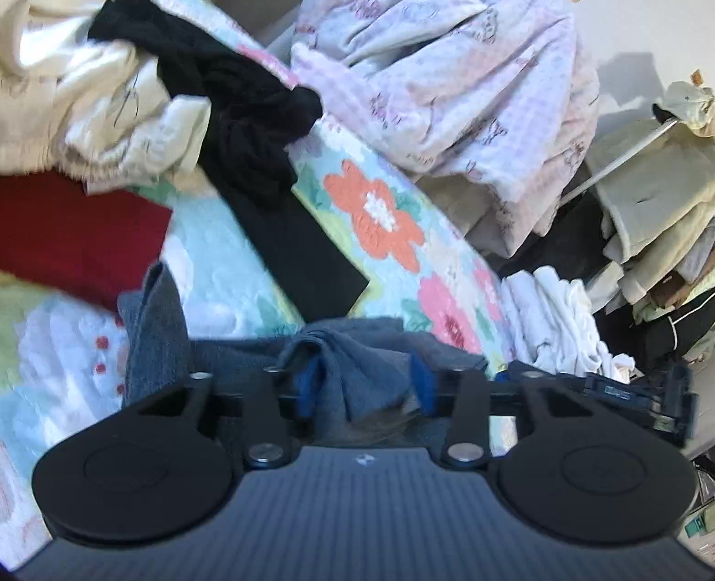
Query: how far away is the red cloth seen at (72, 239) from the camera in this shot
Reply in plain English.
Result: It's roughly 12.7 centimetres from the lens.
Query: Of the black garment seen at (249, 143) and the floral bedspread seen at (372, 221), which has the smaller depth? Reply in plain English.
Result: Going with the black garment.
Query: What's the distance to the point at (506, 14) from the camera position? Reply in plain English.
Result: 48.1 centimetres from the camera.
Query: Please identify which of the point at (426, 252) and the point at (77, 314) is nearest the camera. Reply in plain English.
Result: The point at (77, 314).
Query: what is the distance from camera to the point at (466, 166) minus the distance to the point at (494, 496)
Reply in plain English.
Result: About 58.4 centimetres further away.
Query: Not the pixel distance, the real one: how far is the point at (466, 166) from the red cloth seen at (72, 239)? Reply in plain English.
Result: ~66.6 centimetres
